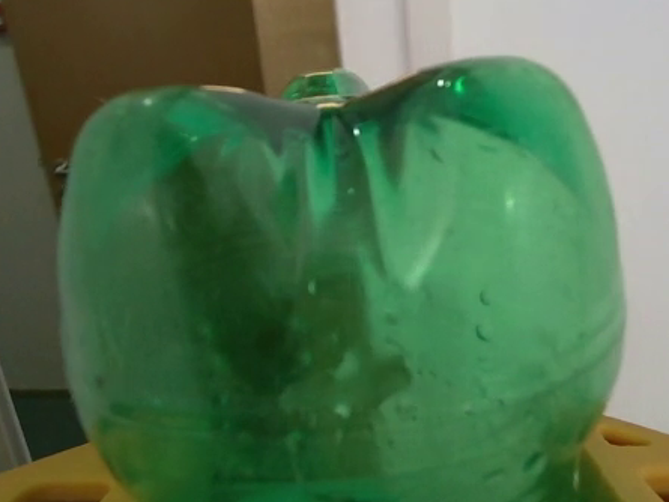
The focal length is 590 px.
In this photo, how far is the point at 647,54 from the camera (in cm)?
30.4

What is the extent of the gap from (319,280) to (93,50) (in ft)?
5.691

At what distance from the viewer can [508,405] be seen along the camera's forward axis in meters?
0.065

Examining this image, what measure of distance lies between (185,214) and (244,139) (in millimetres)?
10

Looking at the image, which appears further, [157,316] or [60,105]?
[60,105]

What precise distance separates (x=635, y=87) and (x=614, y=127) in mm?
24

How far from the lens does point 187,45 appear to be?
152.3 centimetres

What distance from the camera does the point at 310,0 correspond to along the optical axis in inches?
12.65

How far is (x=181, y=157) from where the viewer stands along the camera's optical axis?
65 mm

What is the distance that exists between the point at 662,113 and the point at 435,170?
1.017 feet

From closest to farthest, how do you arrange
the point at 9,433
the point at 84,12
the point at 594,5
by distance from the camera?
the point at 594,5 → the point at 9,433 → the point at 84,12

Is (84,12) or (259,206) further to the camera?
(84,12)

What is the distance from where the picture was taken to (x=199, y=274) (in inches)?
2.51

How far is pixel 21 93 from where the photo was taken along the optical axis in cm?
177.2

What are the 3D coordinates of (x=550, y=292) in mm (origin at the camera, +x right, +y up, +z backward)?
(26, -5, -68)

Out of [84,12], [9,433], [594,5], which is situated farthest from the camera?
[84,12]

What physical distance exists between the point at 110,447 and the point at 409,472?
0.112 feet

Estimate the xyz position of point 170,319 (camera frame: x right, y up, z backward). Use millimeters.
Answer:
(-18, -7, -65)

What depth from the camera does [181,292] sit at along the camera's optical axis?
0.064m

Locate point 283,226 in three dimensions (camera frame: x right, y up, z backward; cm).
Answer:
(-0.5, 0.3, -6.3)

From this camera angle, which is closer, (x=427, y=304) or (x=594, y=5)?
(x=427, y=304)

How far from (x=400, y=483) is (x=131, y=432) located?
0.098 feet

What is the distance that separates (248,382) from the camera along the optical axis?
0.204 feet
